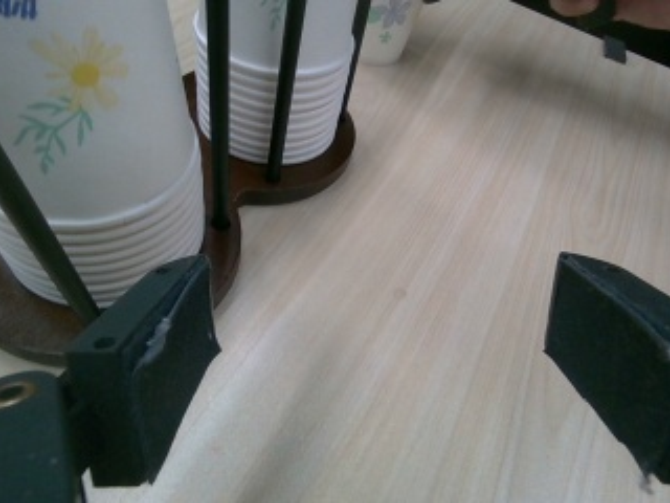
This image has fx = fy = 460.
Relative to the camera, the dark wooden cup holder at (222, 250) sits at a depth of 0.192 m.
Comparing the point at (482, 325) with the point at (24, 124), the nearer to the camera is the point at (24, 124).
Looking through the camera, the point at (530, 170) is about 0.290 m away.
